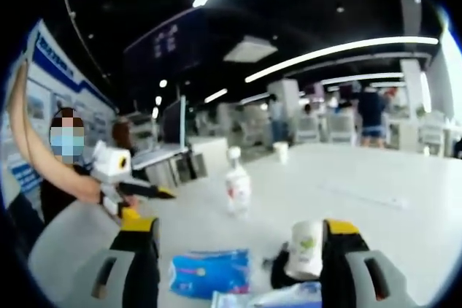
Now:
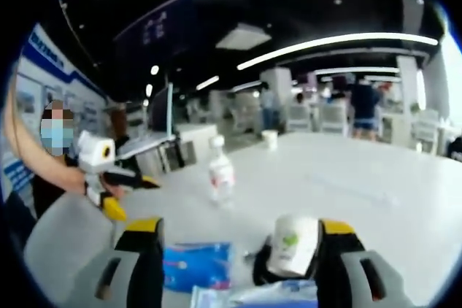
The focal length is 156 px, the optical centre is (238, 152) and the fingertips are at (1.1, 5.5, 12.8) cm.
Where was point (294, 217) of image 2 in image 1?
[310, 223]
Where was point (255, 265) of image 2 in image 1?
[273, 270]
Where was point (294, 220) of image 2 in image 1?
[310, 226]
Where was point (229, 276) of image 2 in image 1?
[248, 281]
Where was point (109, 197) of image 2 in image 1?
[128, 207]
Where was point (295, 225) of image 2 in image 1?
[312, 230]
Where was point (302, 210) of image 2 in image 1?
[315, 217]
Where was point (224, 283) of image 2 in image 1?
[243, 288]
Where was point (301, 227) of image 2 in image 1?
[317, 231]
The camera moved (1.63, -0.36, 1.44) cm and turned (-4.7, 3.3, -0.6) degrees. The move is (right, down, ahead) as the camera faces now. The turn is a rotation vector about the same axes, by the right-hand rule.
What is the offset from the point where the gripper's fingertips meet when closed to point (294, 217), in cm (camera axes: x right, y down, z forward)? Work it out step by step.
In image 1: (310, 223)
Lens distortion: too large to triangulate
Depth by eye ≈ 20.1 cm
Right of the camera ≈ 8.2 cm
Down from the camera ≈ 9.5 cm
Offset = (right, down, depth) − fingertips = (8.2, 9.5, 20.1) − (1.1, 5.5, 12.8) = (7.1, 4.0, 7.3) cm
Would closing now pinch that exact spot? no
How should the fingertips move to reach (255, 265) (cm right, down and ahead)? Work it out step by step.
In image 1: (273, 270)
Lens distortion: too large to triangulate
Depth by eye ≈ 19.6 cm
Right of the camera ≈ 2.8 cm
Down from the camera ≈ 17.7 cm
Offset = (right, down, depth) − fingertips = (2.8, 17.7, 19.6) − (1.1, 5.5, 12.8) = (1.7, 12.2, 6.8) cm
Would closing now pinch that exact spot? no
